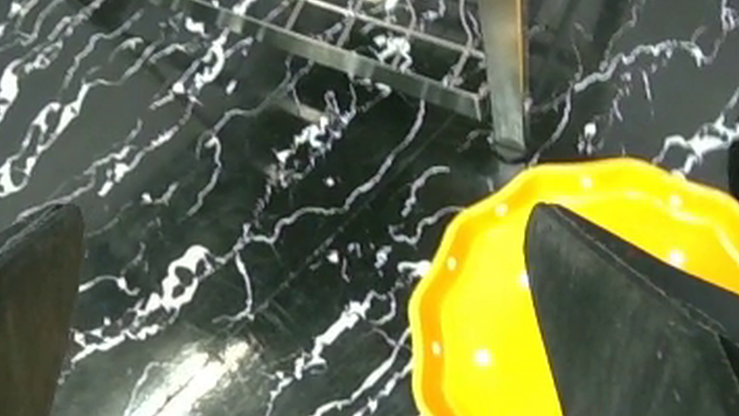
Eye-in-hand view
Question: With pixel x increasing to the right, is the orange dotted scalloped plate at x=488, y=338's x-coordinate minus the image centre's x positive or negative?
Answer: positive

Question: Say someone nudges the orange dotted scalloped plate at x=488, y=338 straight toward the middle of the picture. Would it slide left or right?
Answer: left

